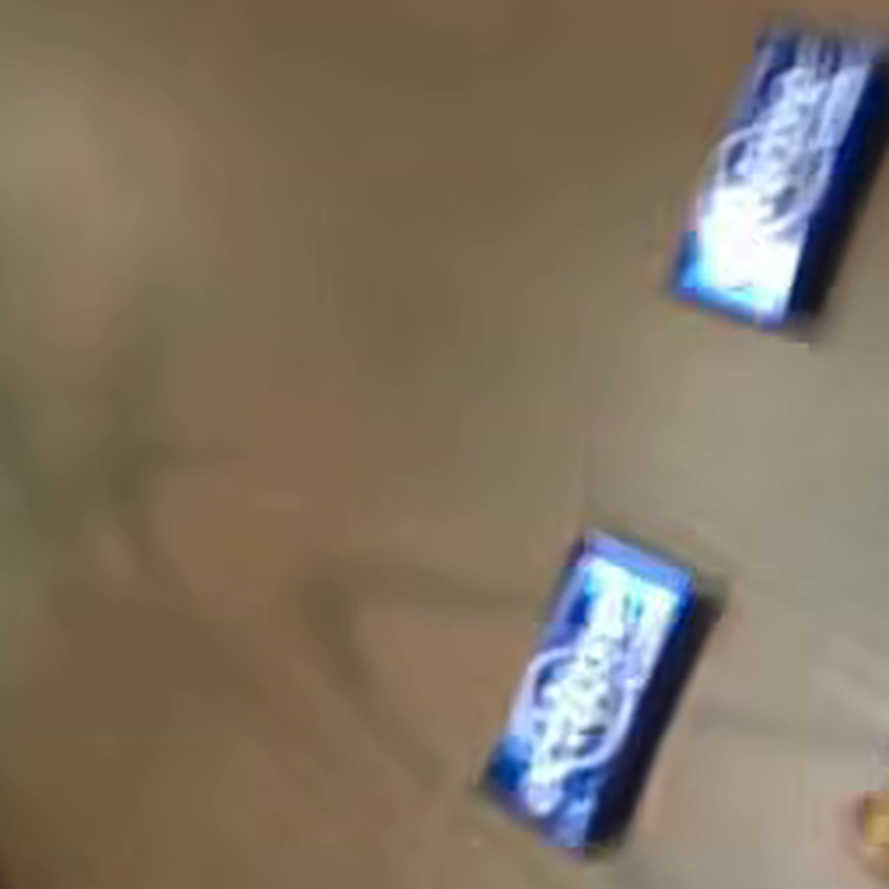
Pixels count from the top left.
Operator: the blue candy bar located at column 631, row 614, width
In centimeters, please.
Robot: 3.8 cm
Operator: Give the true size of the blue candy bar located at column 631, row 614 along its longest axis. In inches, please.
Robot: 3.1 in
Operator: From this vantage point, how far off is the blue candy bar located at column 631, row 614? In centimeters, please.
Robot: 30.0 cm
